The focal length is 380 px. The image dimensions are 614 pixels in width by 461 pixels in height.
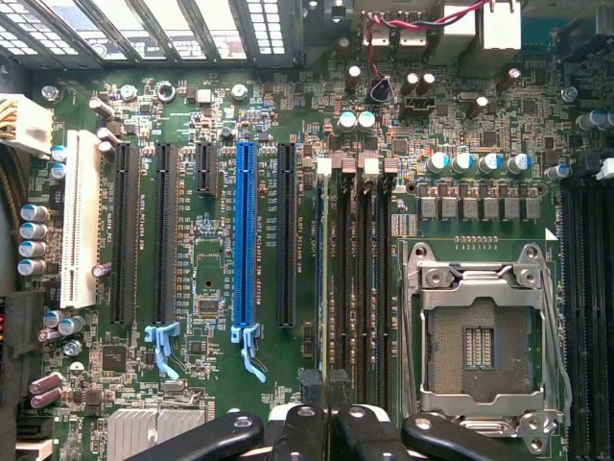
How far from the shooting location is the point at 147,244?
0.632 ft

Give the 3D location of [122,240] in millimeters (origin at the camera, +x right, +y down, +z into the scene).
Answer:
(-90, 3, 184)

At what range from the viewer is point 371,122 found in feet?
0.610

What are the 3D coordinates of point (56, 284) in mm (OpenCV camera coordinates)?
(-127, 25, 190)

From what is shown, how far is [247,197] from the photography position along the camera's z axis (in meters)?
0.184

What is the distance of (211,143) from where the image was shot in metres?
0.185

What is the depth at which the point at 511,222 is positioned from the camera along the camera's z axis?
191 mm

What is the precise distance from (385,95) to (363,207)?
0.190 ft

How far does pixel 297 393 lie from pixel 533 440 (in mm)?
119

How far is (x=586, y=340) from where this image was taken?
0.608 feet

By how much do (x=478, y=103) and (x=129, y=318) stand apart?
0.655 feet

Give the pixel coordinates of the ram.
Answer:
(318, 279)

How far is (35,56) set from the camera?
186mm

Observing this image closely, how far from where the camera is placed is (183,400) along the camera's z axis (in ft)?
0.615

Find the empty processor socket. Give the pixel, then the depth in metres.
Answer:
(476, 346), 0.185 metres

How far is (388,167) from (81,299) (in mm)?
158
